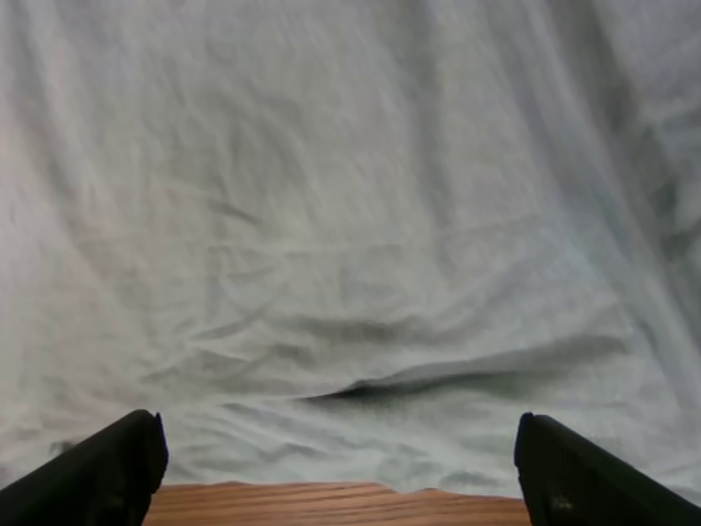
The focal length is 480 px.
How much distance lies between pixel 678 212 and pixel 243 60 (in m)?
0.160

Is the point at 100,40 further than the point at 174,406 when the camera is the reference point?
No

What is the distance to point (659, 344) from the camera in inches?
6.72

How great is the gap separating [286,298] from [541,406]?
117 millimetres

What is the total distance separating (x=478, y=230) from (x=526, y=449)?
3.80 inches

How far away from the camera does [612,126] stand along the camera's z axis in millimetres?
149

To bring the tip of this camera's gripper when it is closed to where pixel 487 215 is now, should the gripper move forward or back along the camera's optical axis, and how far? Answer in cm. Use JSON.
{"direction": "forward", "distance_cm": 7.7}

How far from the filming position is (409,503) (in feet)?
0.783

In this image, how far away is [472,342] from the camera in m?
0.194

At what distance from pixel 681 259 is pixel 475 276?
6.7cm

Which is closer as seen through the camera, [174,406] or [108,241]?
[108,241]

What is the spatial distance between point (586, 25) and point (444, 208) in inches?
2.79

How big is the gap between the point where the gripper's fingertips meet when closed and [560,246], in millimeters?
113

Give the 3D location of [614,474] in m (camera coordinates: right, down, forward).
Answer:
(0.038, 0.030, 0.068)

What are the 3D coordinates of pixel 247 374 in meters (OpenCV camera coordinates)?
(-0.052, 0.057, 0.240)

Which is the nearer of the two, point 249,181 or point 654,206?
point 654,206

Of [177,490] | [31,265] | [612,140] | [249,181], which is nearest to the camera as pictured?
[612,140]

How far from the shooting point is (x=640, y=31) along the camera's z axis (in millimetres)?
138

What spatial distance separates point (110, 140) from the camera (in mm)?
211

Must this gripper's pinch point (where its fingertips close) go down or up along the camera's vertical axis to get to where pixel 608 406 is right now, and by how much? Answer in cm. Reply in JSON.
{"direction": "down", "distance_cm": 2.2}

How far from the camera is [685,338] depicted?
16.7 cm

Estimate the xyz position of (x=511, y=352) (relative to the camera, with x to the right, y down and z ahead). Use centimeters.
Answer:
(6.4, 3.6, 19.0)

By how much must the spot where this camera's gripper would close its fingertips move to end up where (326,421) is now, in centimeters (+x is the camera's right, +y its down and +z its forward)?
(-1.0, 4.4, 14.0)

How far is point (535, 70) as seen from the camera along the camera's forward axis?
0.150 metres

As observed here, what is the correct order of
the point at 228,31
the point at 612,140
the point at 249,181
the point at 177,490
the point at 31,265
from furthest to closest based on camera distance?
the point at 177,490 > the point at 31,265 > the point at 249,181 > the point at 228,31 > the point at 612,140

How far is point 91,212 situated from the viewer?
9.11 inches

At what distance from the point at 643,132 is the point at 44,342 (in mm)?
322
